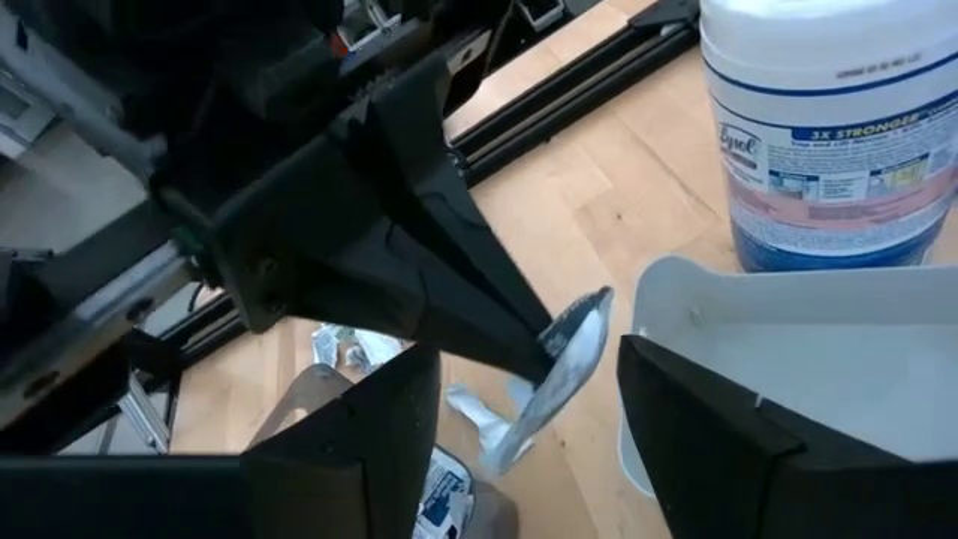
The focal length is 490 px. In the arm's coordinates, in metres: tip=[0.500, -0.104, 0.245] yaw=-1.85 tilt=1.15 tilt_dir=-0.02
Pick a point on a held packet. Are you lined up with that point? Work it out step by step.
Held packet: at (562, 367)
Spot straight below the gripper: (542, 372)
Offset right in the image: about 0.006 m
Offset up in the image: about -0.002 m
Image right, in the arm's axes = (cos(yaw), sin(yaw)) = (cos(-1.85), sin(-1.85)) = (-0.276, -0.961)
Image up, in the arm's axes = (-sin(yaw), cos(yaw)) = (0.961, -0.276)
Move = offset right * image right + offset up * image up = 0.006 * (-0.276, -0.961) + (-0.002) * (0.961, -0.276) = (-0.004, -0.005) m
Goal = tip + move = (0.500, -0.104) + (-0.004, -0.005) = (0.496, -0.109) m
Length of the move = sqrt((-0.004)^2 + (-0.005)^2) = 0.006 m
Lined up (within 0.02 m)? 0.006 < 0.02, so yes
